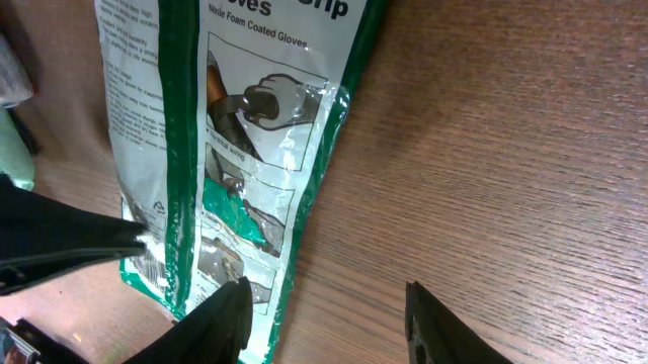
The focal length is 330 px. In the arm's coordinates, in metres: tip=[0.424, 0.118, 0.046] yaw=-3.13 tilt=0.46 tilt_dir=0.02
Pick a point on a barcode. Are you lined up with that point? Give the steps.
Barcode: at (152, 268)
Spot straight below the gripper: (377, 216)
Offset right in the picture ≈ -0.148 m
Offset up in the picture ≈ -0.075 m
Picture right, in the arm's axes = (cos(yaw), sin(yaw)) = (cos(-3.13), sin(-3.13)) = (-1.000, -0.012)
Picture up, in the arm's axes = (-sin(yaw), cos(yaw)) = (0.012, -1.000)
Move = offset right × picture right + offset up × picture up = -0.148 × (-1.000, -0.012) + (-0.075) × (0.012, -1.000) = (0.147, 0.077) m
Goal = tip + move = (0.424, 0.118) + (0.147, 0.077) = (0.571, 0.195) m
Length of the move = √(0.147² + 0.077²) = 0.166 m
Lined up (within 0.02 m)? 0.166 ≥ 0.02, so no
